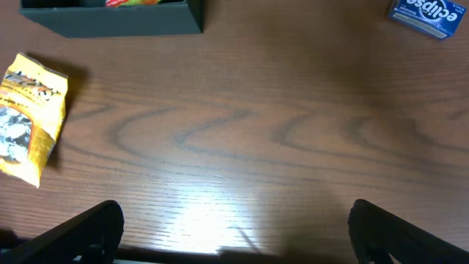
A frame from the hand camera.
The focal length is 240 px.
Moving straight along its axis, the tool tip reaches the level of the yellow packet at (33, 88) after 9.1 inches.
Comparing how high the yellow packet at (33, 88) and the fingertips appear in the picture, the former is higher.
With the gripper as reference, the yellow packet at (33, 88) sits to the left.
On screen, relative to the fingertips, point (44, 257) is lower.
